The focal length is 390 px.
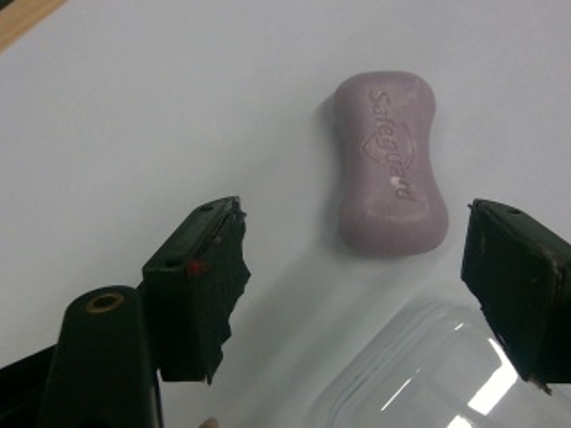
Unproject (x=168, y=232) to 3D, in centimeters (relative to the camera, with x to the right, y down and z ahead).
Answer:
(-6.1, 1.0, 21.0)

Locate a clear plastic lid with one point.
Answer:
[441, 375]

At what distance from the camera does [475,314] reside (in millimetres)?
177

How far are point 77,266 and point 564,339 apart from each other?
0.706 feet

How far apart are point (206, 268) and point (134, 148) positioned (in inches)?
6.67

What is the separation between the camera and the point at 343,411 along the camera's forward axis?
0.573 feet

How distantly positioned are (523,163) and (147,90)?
0.709ft

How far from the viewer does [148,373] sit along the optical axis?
0.056 m

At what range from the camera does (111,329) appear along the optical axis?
0.064 m

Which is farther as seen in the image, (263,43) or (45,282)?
(263,43)

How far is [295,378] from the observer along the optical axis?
18.1cm

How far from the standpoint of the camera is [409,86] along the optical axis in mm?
181

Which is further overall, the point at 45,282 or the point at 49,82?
the point at 49,82

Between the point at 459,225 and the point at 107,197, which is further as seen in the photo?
the point at 107,197

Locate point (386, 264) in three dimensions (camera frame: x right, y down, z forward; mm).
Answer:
(50, 25, 189)

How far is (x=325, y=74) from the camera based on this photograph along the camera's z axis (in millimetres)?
223

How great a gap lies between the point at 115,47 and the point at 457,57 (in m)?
0.207

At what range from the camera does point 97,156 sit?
0.228 metres
